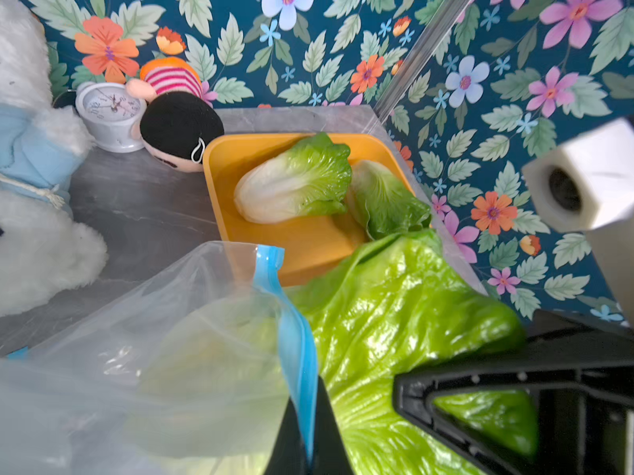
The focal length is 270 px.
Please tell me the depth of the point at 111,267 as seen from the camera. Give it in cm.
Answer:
Depth: 31.7 cm.
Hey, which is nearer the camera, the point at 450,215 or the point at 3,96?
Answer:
That's the point at 3,96.
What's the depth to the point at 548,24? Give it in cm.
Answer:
The depth is 45.4 cm.
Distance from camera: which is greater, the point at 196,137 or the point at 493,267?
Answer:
It's the point at 493,267.
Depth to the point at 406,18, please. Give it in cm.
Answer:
I'd estimate 54.6 cm.
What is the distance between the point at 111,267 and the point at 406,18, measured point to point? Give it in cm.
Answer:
Roughly 66.6 cm in a straight line.
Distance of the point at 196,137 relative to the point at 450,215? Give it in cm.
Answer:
roughly 59.2 cm
